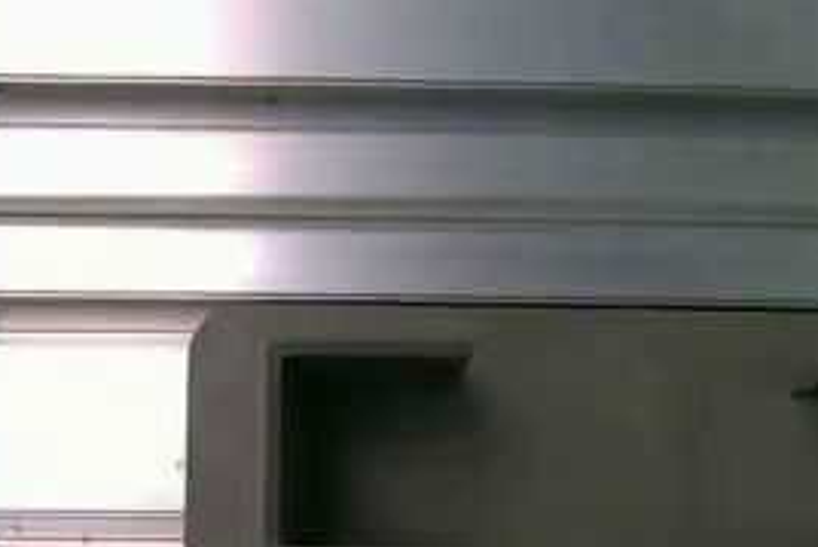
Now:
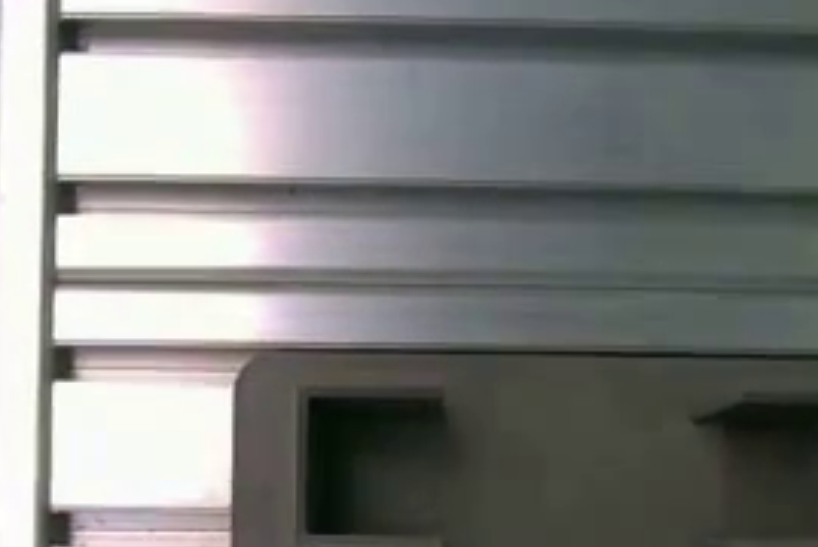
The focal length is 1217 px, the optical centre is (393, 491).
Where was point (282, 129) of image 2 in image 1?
[254, 17]
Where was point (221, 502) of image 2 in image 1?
[174, 503]
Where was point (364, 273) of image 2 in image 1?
[361, 204]
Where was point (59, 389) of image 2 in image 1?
out of view
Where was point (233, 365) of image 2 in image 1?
[188, 322]
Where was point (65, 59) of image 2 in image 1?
out of view
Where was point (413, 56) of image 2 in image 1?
out of view
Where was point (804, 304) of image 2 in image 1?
out of view
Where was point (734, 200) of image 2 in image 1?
out of view
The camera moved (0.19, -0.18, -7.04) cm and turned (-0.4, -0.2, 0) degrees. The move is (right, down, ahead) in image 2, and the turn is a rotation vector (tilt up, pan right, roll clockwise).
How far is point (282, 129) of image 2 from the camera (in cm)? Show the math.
In image 1: (254, 17)
Lens distortion: small
Corrected for the turn = (254, 17) rotated by (0.4, 0.2, 0) degrees = (258, 7)
Shift in y = 7 - 129 = -122 px
Pixels from centre = 7 - 491 = -484 px
Depth = (focal length * move down - pixels from centre * move ahead) / shift = (1217 * (-0.18) - (-484) * (-7.04)) / (-122) = (-219.06 - 3407.36) / (-122) = -3626.42 / (-122) = 29.7 cm
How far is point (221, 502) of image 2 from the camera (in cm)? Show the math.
In image 1: (174, 503)
Lens distortion: small
Corrected for the turn = (174, 503) rotated by (0.4, 0.2, 0) degrees = (178, 494)
Shift in x = 178 - 221 = -43 px
Pixels from centre = 178 - 393 = -215 px
Depth = (focal length * move right - pixels from centre * move ahead) / shift = (1217 * 0.19 - (-215) * (-7.04)) / (-43) = (231.23 - 1513.6) / (-43) = -1282.37 / (-43) = 29.8 cm
